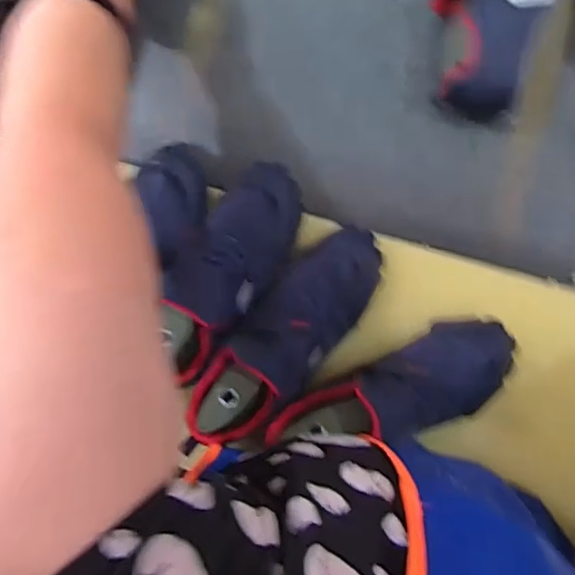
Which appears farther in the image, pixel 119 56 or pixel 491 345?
pixel 491 345

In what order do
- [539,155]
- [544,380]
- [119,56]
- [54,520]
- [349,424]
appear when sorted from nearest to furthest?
1. [54,520]
2. [119,56]
3. [349,424]
4. [544,380]
5. [539,155]

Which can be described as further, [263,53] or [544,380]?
[263,53]

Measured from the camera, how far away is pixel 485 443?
53.8 cm

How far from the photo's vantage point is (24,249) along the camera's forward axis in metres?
0.265

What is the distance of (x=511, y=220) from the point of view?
600 mm

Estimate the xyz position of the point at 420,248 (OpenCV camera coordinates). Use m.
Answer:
(0.122, -0.036, 0.548)

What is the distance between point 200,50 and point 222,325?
0.997 feet

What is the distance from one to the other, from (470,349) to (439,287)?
0.217ft

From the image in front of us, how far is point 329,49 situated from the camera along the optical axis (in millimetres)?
634

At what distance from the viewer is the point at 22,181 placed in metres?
0.287

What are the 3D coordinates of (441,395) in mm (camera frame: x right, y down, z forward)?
(132, 93, 513)

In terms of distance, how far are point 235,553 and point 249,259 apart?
332 mm

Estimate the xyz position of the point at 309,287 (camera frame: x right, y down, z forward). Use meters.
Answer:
(0.019, 0.000, 0.513)

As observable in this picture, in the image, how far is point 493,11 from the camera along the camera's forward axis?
0.545 meters

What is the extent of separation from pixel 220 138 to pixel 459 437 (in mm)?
377

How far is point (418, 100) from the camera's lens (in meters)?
0.616

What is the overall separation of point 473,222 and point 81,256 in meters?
0.437

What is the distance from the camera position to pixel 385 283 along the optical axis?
552 millimetres

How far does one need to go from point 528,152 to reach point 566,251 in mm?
105

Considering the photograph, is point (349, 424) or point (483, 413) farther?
point (483, 413)

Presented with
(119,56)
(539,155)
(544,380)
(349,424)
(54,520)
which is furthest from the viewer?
(539,155)

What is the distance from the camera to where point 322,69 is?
63.3cm
